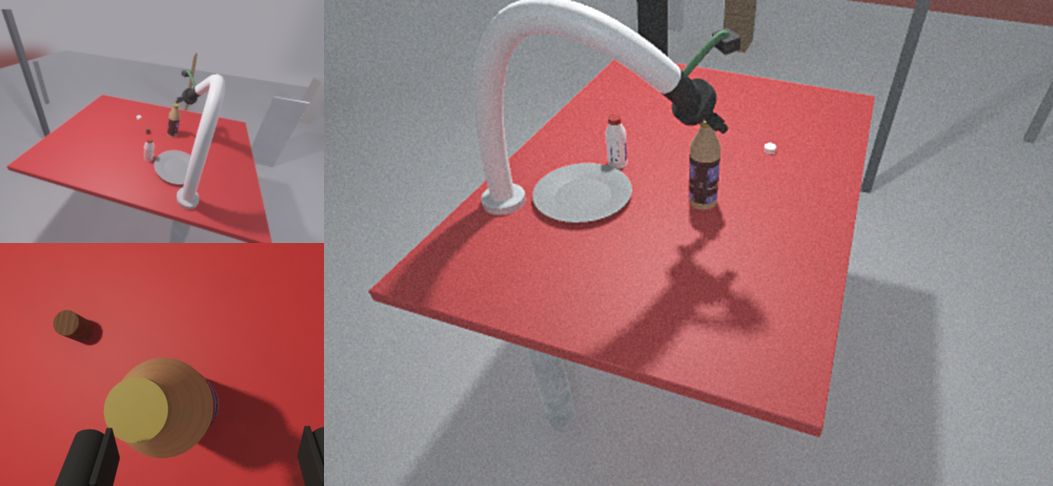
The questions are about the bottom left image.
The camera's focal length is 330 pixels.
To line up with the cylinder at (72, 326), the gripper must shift left.
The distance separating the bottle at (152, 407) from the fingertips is 3.6 centimeters.
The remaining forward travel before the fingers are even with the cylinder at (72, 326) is 20.6 centimeters.
